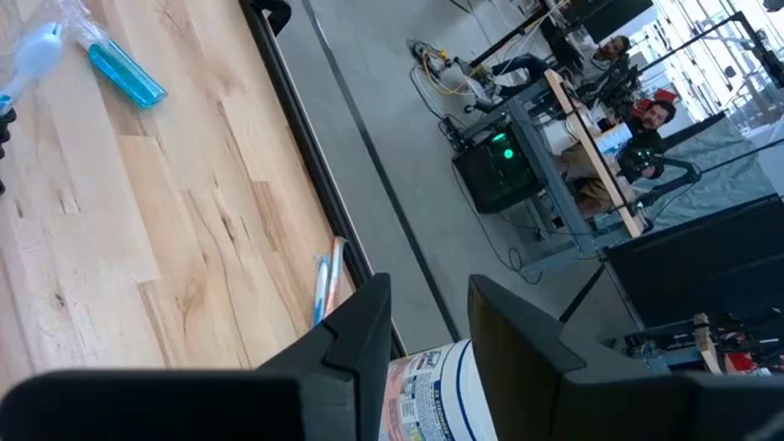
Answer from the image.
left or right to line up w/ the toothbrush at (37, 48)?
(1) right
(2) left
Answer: (2)
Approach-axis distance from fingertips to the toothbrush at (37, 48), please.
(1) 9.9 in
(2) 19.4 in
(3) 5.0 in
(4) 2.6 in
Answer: (1)
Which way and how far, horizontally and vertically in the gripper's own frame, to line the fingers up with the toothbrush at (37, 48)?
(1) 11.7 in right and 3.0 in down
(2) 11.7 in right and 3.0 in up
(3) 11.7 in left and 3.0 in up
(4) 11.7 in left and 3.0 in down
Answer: (3)
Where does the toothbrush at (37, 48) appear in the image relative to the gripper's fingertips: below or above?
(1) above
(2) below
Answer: (1)
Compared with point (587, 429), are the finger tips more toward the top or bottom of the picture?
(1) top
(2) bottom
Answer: (1)
